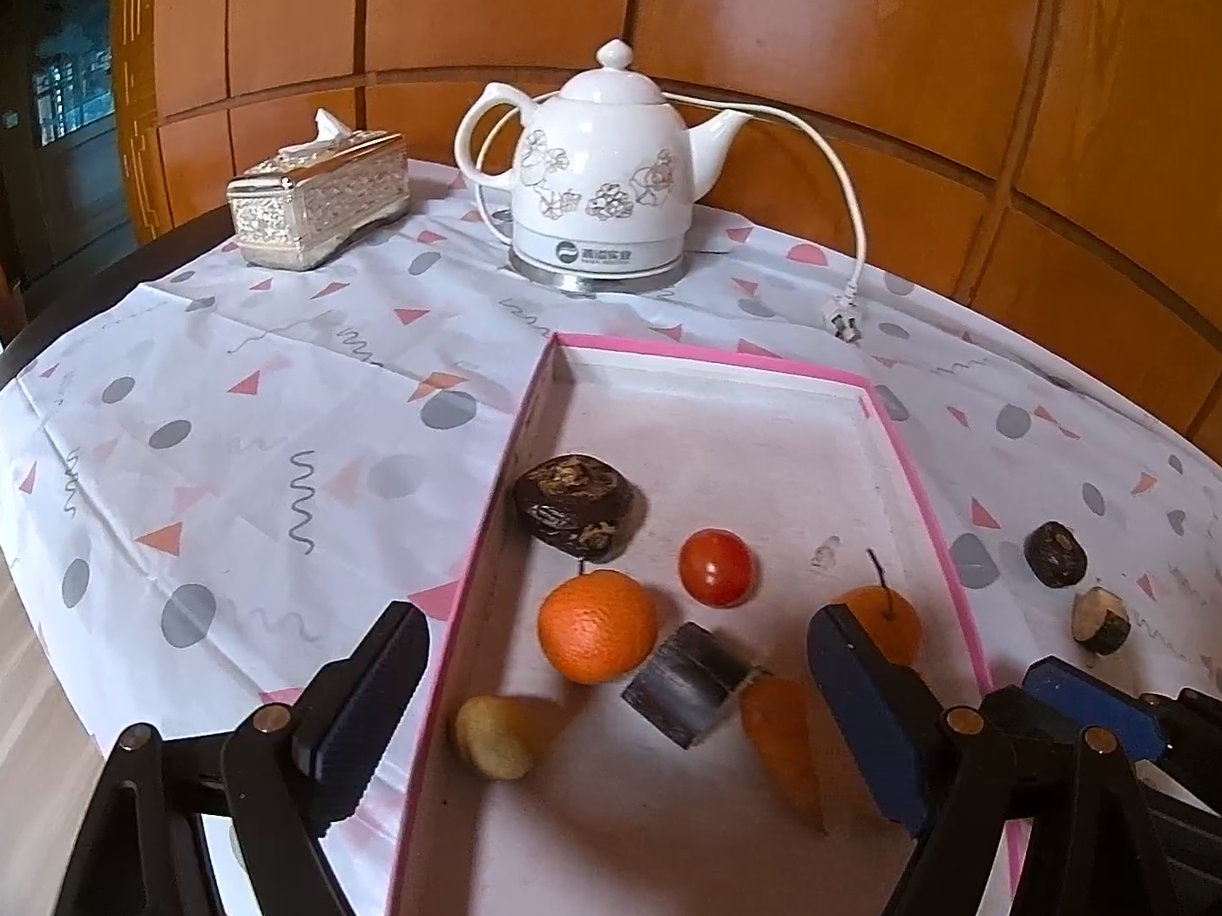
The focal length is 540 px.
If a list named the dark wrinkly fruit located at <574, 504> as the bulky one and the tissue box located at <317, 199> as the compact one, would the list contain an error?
Yes.
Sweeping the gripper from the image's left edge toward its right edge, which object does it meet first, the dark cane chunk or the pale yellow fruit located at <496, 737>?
The pale yellow fruit.
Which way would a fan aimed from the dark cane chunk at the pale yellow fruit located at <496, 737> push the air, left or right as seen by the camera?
Left.
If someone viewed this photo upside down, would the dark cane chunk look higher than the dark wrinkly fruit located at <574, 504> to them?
Yes.
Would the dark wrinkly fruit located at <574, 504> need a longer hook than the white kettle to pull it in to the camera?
No.
